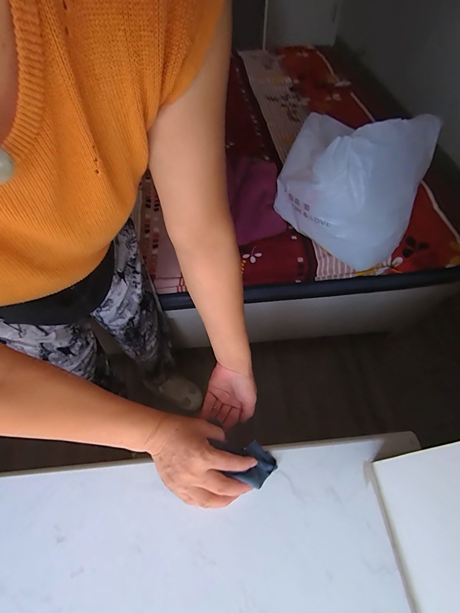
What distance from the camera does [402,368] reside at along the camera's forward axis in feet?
3.623

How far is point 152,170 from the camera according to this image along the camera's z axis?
28.5cm

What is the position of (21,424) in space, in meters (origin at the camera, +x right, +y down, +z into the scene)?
(-0.206, 0.116, 0.287)

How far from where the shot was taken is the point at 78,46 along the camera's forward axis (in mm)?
169

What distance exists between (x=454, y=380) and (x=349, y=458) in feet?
2.920

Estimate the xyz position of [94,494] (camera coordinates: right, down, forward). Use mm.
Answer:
(-185, 257, 397)

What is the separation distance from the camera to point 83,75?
18.1 centimetres

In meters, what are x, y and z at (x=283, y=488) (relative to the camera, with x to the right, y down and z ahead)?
(0.073, 0.250, 0.398)

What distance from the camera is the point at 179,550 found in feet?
1.195

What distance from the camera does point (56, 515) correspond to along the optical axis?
1.266 feet

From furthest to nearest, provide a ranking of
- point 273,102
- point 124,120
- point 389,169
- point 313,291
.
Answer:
point 273,102 → point 313,291 → point 389,169 → point 124,120

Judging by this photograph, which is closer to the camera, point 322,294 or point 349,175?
point 349,175

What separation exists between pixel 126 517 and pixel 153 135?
0.449 meters

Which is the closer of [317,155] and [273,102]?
[317,155]

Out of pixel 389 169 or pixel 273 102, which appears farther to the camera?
pixel 273 102

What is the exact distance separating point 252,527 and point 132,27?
503 mm

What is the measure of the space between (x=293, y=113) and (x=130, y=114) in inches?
52.12

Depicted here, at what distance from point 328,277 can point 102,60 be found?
73.7 cm

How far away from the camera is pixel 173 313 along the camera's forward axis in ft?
2.937

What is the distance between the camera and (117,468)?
41.1 centimetres

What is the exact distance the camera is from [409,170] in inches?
24.80

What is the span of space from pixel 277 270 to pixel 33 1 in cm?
72.8

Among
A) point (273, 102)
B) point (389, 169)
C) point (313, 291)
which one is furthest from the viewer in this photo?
point (273, 102)
